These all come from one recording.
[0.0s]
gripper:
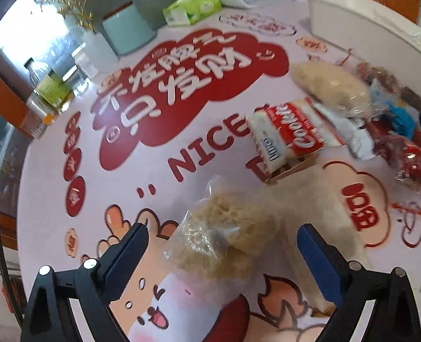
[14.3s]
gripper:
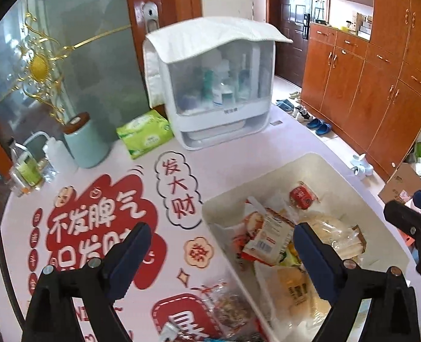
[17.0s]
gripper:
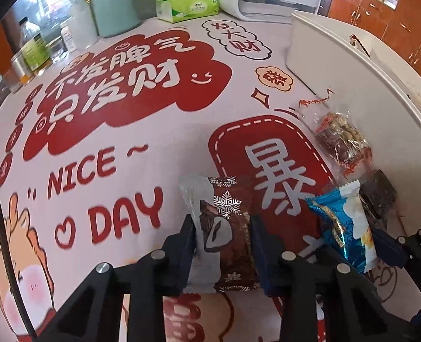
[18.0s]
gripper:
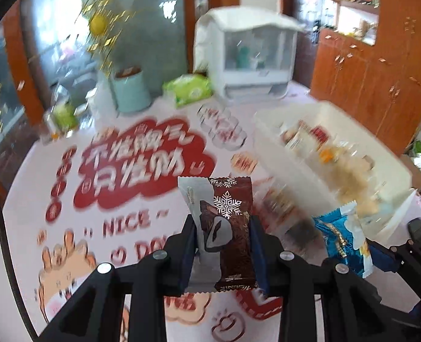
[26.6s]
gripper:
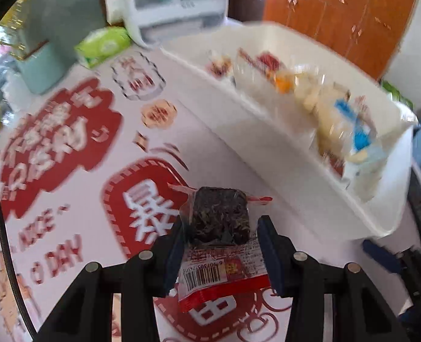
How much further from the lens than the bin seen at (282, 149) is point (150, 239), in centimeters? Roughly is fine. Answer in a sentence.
Point (150, 239) sits deeper in the scene than the bin seen at (282, 149), by 4cm.
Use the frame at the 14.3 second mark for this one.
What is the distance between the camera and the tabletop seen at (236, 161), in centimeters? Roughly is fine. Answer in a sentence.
The tabletop seen at (236, 161) lies at roughly 43cm from the camera.
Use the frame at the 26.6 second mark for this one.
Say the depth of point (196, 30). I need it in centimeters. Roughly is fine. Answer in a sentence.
As far as I can tell, point (196, 30) is 39cm from the camera.
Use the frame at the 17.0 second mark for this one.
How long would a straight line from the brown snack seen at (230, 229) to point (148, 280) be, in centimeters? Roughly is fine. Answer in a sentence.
Taking depth into account, the brown snack seen at (230, 229) and point (148, 280) are 6cm apart.
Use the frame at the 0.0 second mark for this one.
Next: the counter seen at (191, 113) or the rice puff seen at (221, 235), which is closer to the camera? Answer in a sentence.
Between the counter seen at (191, 113) and the rice puff seen at (221, 235), the one more in the foreground is the rice puff.
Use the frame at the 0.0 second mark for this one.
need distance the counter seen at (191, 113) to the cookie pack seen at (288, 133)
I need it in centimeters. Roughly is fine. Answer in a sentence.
Measured point to point, the counter seen at (191, 113) and the cookie pack seen at (288, 133) are 12cm apart.
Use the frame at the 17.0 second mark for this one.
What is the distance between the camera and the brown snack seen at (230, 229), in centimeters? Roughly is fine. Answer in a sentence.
From the lens, the brown snack seen at (230, 229) is about 11cm away.
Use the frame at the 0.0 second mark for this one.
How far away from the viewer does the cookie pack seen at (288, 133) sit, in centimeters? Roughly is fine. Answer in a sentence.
Looking through the camera, the cookie pack seen at (288, 133) is about 15cm away.
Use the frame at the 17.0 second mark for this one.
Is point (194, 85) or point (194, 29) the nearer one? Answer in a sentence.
Looking at point (194, 85) and point (194, 29), what sits nearer the lens is point (194, 85).
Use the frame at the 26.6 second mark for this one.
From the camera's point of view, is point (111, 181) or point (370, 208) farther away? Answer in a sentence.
Of the pair point (370, 208) and point (111, 181), the one farther out is point (111, 181).
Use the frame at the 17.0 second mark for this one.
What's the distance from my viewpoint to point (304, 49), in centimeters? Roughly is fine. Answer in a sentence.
The estimated depth of point (304, 49) from the camera is 17cm.
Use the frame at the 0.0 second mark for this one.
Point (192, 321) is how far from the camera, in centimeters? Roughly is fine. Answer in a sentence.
Measured from the camera, point (192, 321) is 12cm away.
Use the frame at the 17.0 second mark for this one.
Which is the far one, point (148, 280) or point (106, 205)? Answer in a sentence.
Between point (148, 280) and point (106, 205), the greater distance from the camera belongs to point (106, 205).
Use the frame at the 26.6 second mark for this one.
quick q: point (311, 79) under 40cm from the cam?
yes
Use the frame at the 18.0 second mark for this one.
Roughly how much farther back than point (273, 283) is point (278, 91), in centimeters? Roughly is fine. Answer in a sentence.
Along the optical axis, point (278, 91) lies beyond point (273, 283) by 50cm.
